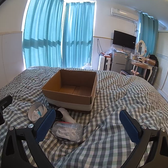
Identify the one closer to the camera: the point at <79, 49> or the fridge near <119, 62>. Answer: Should be the fridge near <119, 62>.
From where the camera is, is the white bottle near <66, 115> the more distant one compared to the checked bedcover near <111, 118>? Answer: yes
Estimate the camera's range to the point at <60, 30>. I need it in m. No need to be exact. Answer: I'd estimate 1.83 m.
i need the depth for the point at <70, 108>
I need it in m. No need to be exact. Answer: It's about 0.33 m away.
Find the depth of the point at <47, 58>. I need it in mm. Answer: Close to 1527 mm.
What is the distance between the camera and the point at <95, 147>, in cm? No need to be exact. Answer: Around 14 cm.
